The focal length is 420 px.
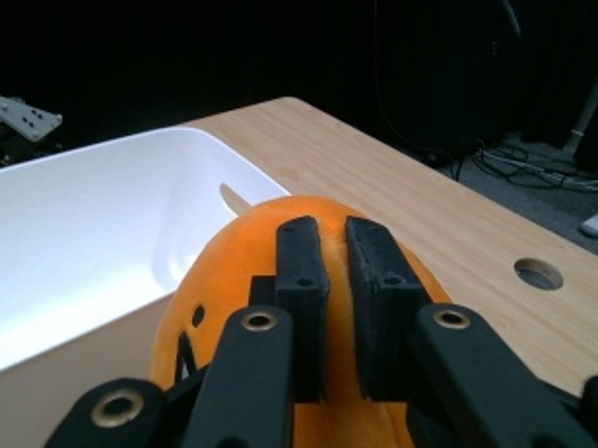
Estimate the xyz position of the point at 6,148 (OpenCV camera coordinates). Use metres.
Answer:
(-0.300, -0.078, 0.425)

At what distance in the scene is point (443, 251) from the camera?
486 mm

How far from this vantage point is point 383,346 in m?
0.077

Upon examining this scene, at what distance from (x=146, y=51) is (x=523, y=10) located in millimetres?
1402

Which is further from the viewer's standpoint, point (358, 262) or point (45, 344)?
point (45, 344)

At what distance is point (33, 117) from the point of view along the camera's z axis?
0.431 m

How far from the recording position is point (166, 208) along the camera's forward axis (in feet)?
1.310

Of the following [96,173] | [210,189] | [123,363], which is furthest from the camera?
[210,189]

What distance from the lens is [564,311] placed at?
0.424 m

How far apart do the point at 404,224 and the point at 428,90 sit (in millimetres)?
1324

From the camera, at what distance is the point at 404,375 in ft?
0.252

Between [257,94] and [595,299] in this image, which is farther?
[257,94]

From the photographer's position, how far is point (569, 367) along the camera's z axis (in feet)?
1.219

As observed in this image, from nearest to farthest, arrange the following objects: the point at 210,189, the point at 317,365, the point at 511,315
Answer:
1. the point at 317,365
2. the point at 210,189
3. the point at 511,315

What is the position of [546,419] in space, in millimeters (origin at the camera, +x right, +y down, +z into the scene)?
(29, 23, 50)

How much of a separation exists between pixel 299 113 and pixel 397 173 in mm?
242

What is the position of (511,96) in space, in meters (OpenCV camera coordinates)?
(0.978, -0.590, 1.942)

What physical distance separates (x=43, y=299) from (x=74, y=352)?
0.204 m

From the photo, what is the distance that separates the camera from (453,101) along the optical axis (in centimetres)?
164.7

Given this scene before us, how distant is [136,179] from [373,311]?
33.6cm

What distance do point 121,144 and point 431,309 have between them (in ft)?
1.083

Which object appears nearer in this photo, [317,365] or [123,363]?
[317,365]

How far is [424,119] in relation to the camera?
5.740 feet
